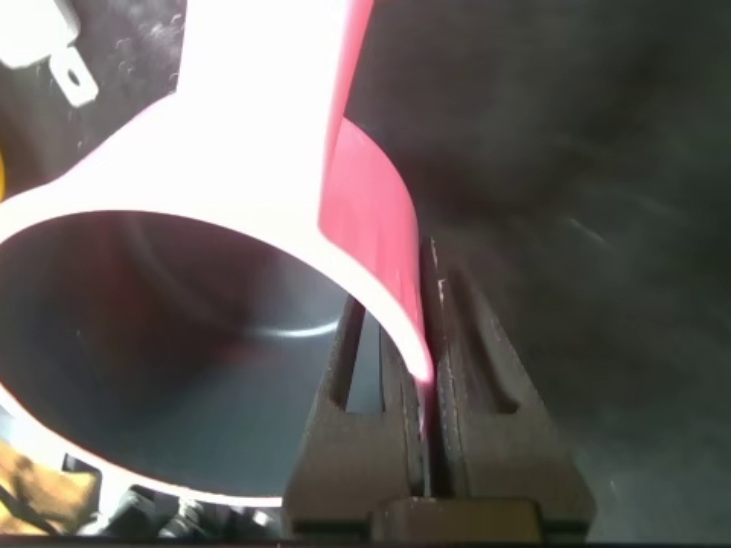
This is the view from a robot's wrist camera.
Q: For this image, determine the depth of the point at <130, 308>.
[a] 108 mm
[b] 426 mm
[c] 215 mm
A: [a]
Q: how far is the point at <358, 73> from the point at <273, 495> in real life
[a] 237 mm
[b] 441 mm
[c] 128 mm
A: [c]
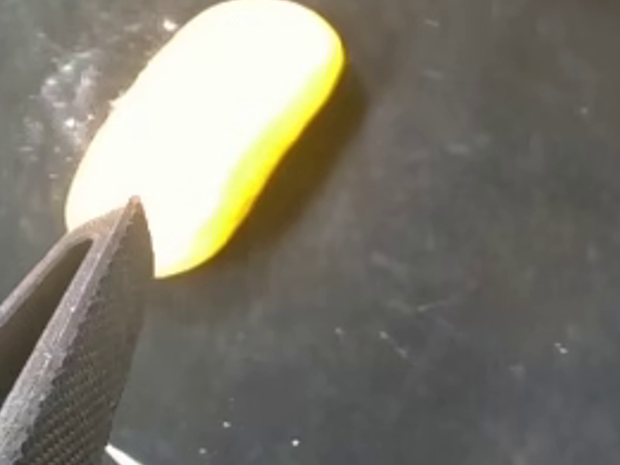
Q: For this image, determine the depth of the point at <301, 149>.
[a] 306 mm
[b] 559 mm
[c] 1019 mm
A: [a]
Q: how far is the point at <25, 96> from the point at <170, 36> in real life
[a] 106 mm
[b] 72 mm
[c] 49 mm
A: [b]
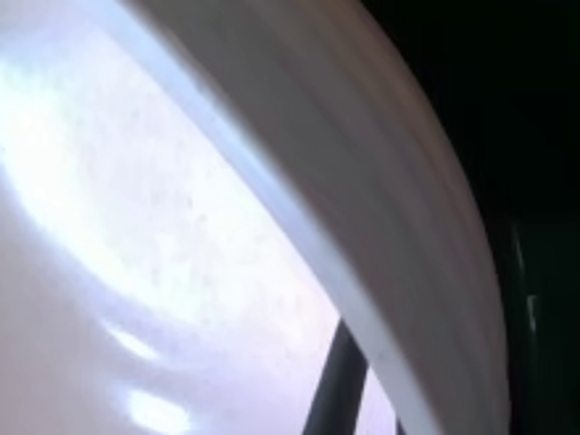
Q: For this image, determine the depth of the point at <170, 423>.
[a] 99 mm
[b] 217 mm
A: [b]
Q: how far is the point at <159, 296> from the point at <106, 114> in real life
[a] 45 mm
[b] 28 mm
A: [a]
